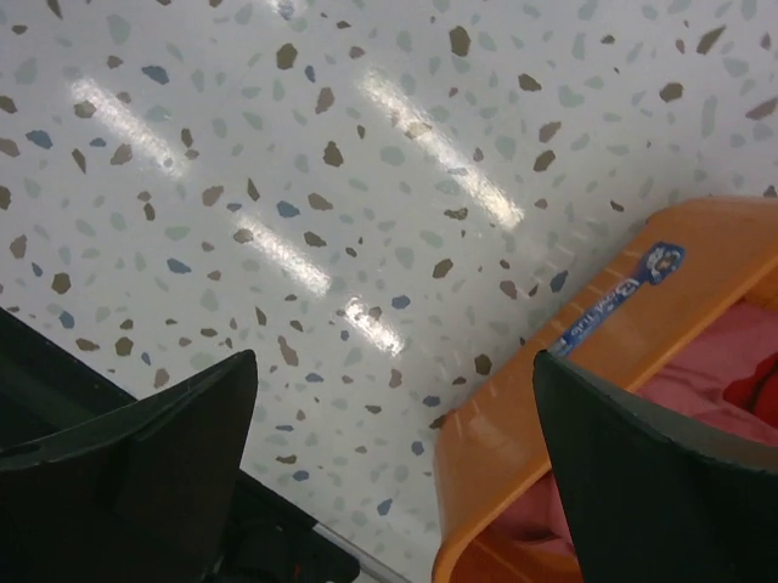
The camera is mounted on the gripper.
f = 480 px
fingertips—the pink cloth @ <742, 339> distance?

13.9 inches

